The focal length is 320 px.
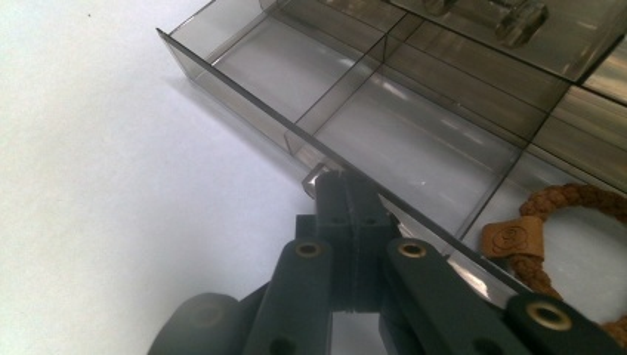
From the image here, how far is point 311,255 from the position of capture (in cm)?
6.9

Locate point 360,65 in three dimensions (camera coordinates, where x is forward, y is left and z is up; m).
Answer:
(0.158, -0.024, 0.055)

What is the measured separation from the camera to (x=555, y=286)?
0.108 metres

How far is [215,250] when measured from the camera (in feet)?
0.409

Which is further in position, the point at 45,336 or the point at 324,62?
the point at 324,62

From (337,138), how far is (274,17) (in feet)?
0.292

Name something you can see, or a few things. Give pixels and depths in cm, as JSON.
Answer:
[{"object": "tan leather tag", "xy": [510, 237], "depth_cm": 9.3}]

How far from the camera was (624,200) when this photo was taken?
11.6 cm

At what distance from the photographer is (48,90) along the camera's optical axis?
0.569 ft

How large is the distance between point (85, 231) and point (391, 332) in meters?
0.130

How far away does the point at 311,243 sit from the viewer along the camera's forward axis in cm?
7.4

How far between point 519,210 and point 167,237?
0.450ft

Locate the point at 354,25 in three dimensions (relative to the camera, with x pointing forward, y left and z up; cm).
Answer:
(17.0, -2.2, 8.1)

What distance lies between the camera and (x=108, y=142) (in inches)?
6.04

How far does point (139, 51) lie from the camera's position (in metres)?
0.181

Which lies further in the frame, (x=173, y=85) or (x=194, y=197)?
(x=173, y=85)

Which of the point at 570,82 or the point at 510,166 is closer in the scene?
the point at 570,82

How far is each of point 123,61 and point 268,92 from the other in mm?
90
